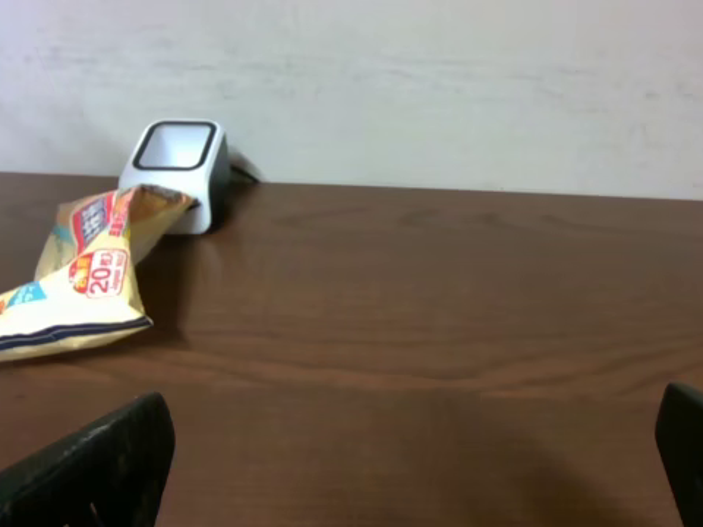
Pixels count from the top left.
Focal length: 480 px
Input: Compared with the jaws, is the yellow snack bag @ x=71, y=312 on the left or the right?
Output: left
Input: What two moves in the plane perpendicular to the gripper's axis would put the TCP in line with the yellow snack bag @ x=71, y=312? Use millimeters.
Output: left 216 mm / down 83 mm
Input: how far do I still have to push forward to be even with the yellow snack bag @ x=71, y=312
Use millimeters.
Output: 187 mm
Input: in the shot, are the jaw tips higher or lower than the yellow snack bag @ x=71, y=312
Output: lower
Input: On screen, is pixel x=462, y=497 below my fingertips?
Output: yes
